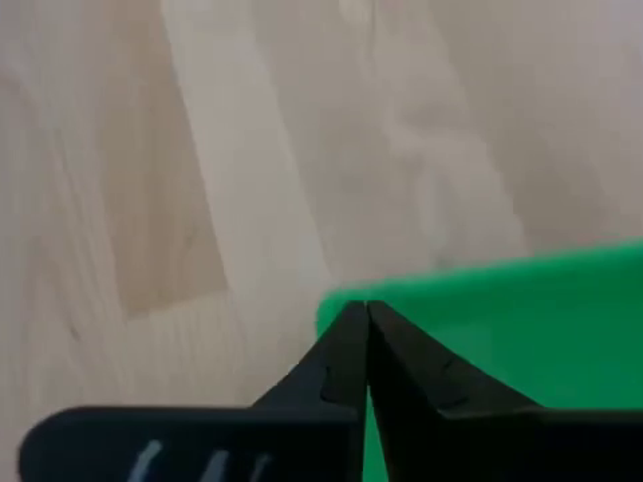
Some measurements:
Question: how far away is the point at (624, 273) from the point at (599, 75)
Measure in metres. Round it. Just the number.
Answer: 0.11

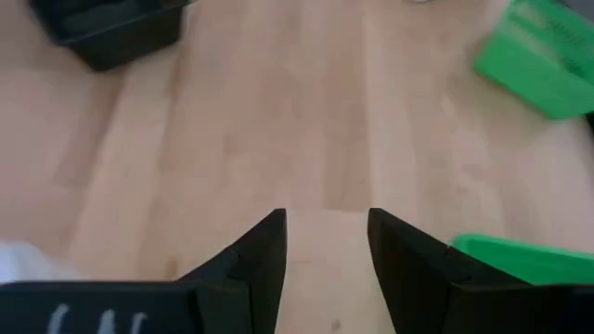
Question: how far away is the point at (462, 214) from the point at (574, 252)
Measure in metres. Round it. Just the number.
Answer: 0.08

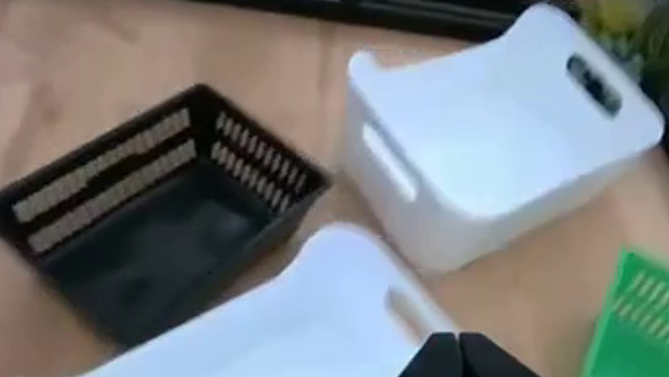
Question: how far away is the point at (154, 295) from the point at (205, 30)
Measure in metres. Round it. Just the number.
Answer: 0.25

